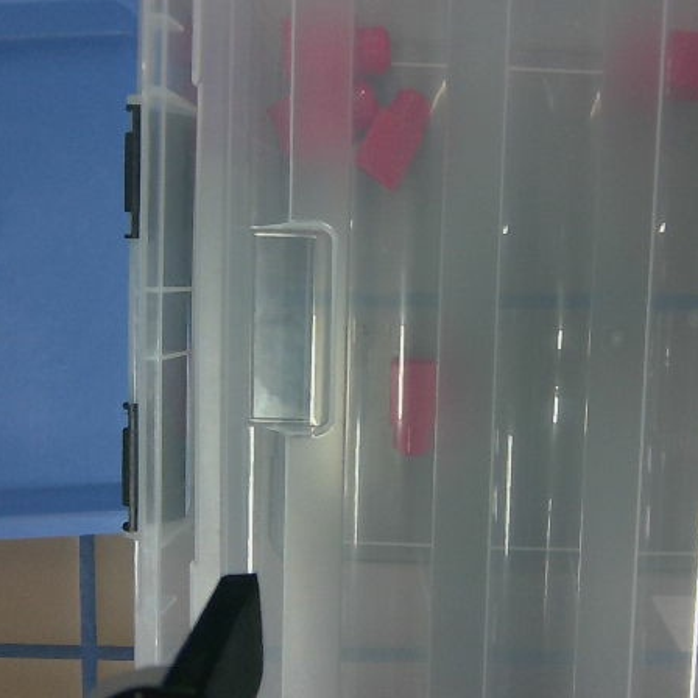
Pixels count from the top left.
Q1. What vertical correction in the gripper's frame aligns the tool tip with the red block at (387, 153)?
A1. Up: 4.5 inches

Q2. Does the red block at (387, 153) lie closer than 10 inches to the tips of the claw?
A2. Yes

